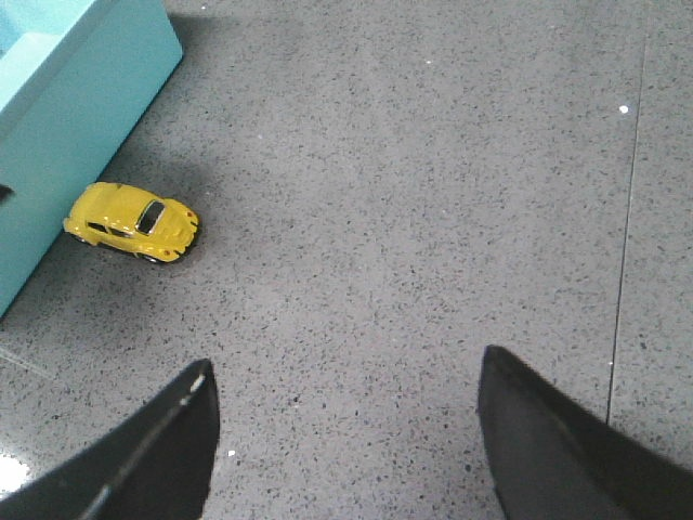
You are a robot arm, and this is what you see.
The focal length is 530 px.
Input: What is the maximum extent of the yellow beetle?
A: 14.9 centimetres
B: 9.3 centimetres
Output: B
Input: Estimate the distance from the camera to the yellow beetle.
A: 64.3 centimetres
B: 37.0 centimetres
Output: B
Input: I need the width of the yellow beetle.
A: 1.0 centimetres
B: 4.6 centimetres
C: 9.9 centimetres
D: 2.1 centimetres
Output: B
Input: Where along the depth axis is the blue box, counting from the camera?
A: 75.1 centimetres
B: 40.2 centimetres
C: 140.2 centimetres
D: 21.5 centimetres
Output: B
